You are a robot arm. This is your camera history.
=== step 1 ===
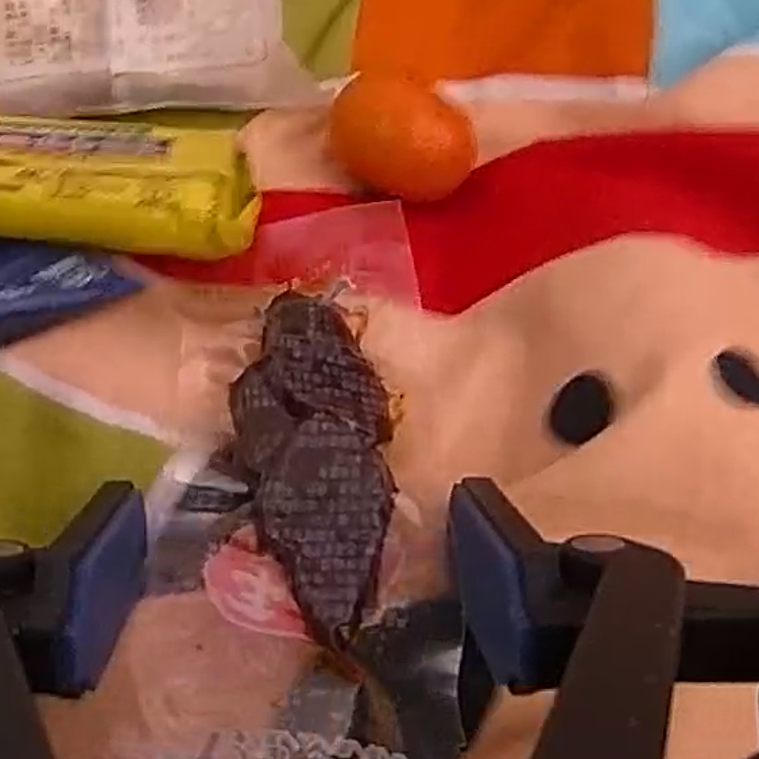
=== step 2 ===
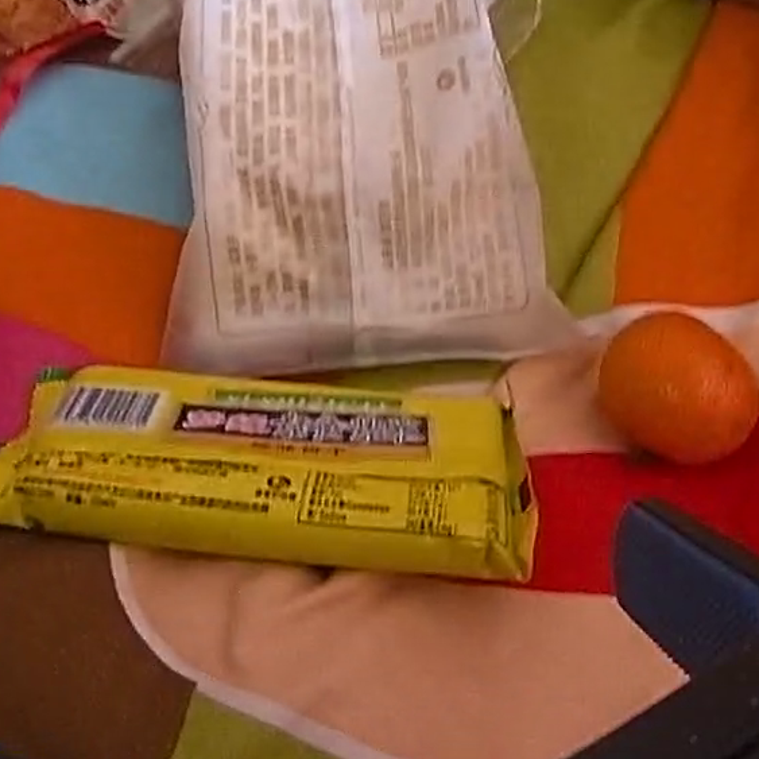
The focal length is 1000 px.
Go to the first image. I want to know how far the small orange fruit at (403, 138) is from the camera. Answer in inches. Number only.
9
